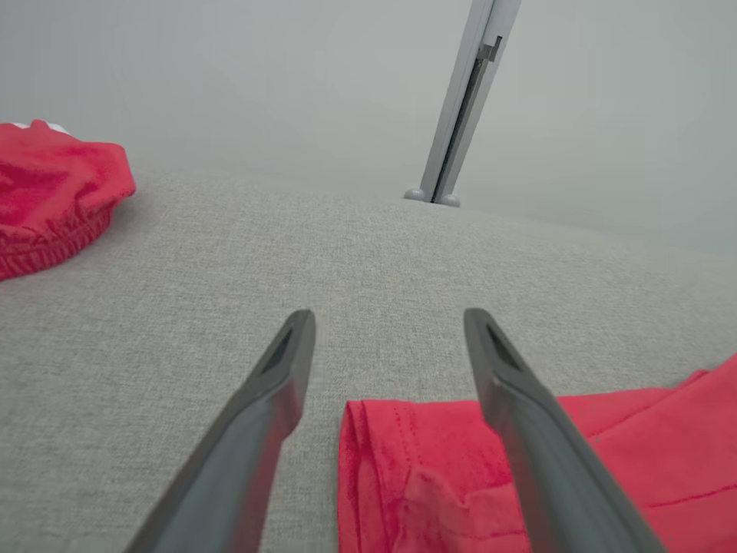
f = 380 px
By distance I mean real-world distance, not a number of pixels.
From pixel (276, 527) to pixel (330, 210) it is 9.5 inches.
From pixel (196, 275) to pixel (242, 419) it is 6.5 inches.
From pixel (179, 374) to pixel (546, 452) it is 6.0 inches.
Between pixel (276, 527) and pixel (546, 452), the one lying at greater depth is pixel (276, 527).
Of pixel (239, 508) and pixel (196, 275), the lower depth value goes to pixel (239, 508).
